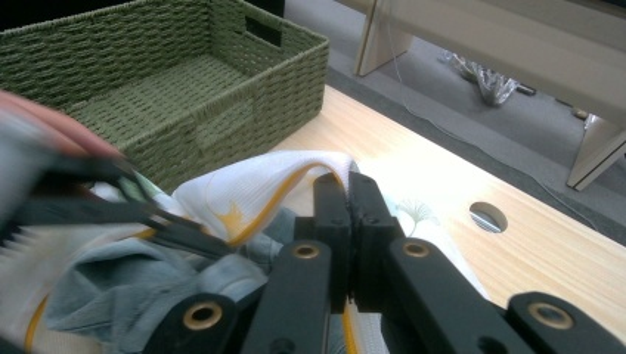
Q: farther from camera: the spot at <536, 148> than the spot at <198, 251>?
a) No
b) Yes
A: b)
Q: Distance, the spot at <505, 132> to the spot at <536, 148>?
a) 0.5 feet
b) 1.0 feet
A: a)
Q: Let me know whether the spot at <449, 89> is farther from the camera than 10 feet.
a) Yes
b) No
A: b)
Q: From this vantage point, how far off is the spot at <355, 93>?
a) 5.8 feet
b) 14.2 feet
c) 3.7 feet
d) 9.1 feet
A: a)
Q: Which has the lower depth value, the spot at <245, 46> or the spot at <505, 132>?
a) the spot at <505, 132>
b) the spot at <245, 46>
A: b)
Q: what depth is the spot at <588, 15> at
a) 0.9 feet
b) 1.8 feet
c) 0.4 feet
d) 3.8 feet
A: d)
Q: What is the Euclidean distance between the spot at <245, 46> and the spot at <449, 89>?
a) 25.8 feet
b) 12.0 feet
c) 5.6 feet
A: c)
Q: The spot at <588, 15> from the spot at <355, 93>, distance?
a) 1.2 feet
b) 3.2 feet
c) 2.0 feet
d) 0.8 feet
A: b)
